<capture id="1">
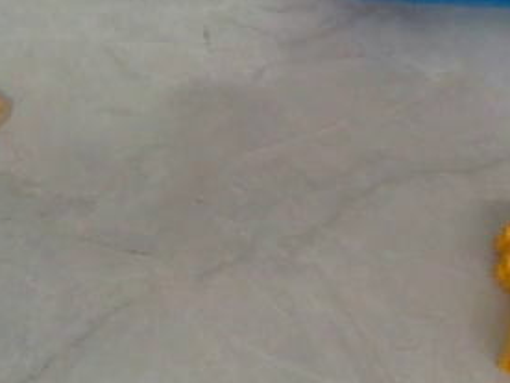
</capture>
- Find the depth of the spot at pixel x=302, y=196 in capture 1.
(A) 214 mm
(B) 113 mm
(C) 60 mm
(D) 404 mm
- (D) 404 mm
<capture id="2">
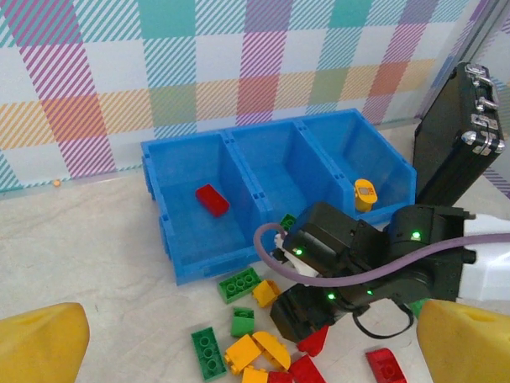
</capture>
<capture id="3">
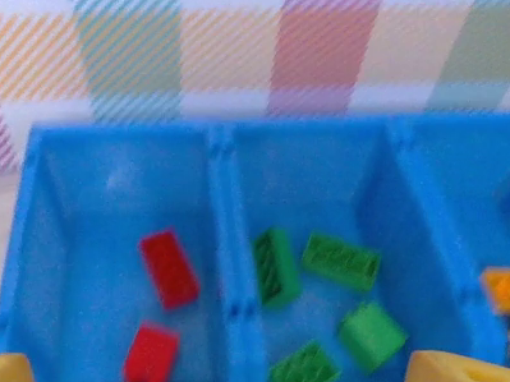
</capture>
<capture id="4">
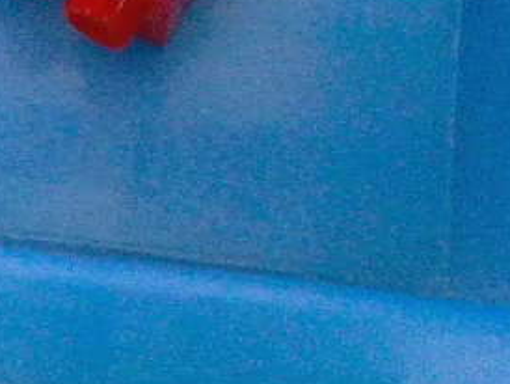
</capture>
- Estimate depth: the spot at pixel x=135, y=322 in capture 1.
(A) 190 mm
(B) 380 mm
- (B) 380 mm
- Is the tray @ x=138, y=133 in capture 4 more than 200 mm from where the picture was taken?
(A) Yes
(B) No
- (B) No
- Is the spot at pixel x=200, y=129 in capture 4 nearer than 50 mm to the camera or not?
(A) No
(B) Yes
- (A) No
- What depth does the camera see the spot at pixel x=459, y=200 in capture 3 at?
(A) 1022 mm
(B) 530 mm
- (B) 530 mm
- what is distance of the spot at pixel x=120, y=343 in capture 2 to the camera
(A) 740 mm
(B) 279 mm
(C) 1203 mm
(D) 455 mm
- (D) 455 mm
